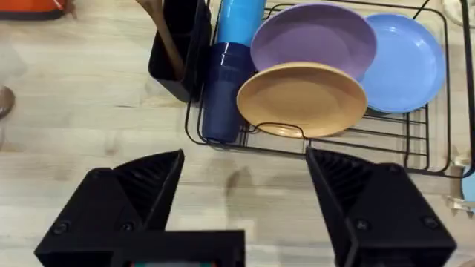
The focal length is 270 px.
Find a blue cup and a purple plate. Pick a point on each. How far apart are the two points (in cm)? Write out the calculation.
Blue cup: pixel (231, 69), depth ≈ 40.1 cm
Purple plate: pixel (315, 33), depth ≈ 38.5 cm
Offset in the image plane ≈ 12.9 cm
Depth offset = 40.1 − 38.5 = 1.6 cm
Distance = √(offset in the image plane² + depth offset²) = √(12.9² + 1.6²) = 13.0 cm
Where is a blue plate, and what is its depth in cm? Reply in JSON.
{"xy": [403, 78], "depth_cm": 46.1}
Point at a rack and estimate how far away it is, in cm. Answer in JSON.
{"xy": [414, 147], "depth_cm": 45.7}
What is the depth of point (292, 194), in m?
0.45
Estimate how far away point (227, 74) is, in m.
0.40
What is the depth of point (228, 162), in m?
0.46
